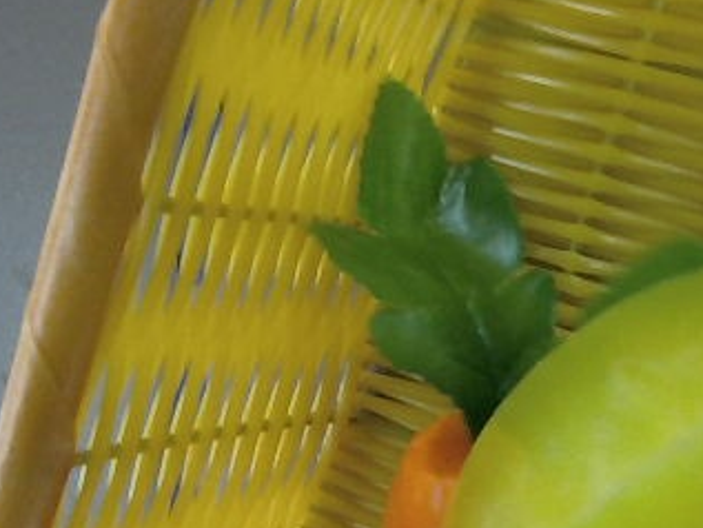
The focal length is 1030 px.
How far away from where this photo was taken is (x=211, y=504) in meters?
0.204

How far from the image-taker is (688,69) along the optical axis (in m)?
0.193

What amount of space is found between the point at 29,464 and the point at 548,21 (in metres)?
0.125

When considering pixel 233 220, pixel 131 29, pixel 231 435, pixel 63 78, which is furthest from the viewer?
pixel 63 78

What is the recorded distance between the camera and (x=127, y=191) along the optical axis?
6.16 inches

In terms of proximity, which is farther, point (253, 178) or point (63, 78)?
point (63, 78)

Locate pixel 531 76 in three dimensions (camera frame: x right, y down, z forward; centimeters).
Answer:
(3.6, -3.7, 20.3)

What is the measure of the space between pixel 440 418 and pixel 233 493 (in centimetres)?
4.5

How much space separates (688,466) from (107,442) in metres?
0.098

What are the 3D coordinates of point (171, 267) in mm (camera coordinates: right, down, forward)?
(-29, 1, 170)

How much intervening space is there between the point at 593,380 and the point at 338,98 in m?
0.077

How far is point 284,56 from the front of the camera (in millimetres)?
172

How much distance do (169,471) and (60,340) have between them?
4.1cm

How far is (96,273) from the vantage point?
0.519 feet

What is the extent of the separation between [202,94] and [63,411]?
54 mm

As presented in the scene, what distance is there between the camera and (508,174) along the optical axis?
0.206 meters

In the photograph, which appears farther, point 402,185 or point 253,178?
point 402,185

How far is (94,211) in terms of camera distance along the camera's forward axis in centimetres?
15.5

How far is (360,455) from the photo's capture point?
8.85 inches

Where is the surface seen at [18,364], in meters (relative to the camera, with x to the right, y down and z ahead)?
(-0.051, 0.016, 0.162)

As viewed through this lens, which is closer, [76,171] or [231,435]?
[76,171]

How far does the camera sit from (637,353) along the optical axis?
0.448 ft

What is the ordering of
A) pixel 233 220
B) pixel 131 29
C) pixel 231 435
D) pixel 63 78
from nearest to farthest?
pixel 131 29
pixel 233 220
pixel 231 435
pixel 63 78
